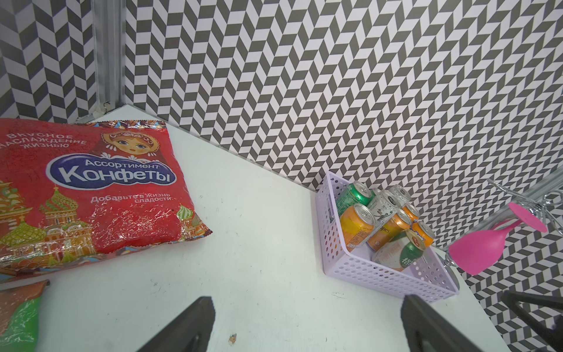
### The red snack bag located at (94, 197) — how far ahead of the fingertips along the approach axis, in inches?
5.9 inches

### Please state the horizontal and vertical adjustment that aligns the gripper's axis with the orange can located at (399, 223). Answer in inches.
right by 9.3 inches, down by 7.4 inches

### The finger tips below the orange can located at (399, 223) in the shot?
yes

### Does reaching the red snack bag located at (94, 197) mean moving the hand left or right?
left

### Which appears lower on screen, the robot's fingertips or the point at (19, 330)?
the point at (19, 330)

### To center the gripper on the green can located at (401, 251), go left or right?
right

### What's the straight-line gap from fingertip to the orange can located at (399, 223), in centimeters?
44.1 centimeters

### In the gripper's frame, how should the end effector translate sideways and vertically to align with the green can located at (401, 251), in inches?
right by 8.7 inches, down by 8.6 inches

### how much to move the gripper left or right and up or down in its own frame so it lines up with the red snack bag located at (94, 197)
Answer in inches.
left by 9.9 inches, down by 1.2 inches

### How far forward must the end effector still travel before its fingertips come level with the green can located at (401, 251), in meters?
0.264 meters

